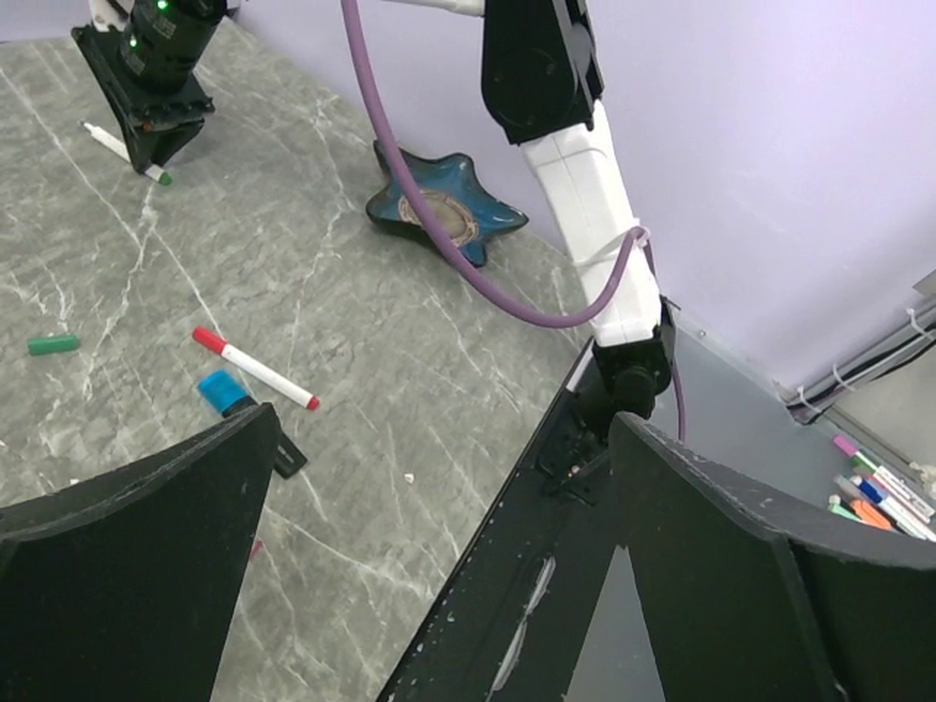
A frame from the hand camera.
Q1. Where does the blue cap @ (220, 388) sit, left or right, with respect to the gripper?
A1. Left

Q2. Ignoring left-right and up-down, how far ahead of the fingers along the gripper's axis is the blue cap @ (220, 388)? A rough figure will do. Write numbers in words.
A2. Nineteen centimetres

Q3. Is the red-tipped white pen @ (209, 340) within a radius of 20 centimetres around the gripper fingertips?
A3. Nope

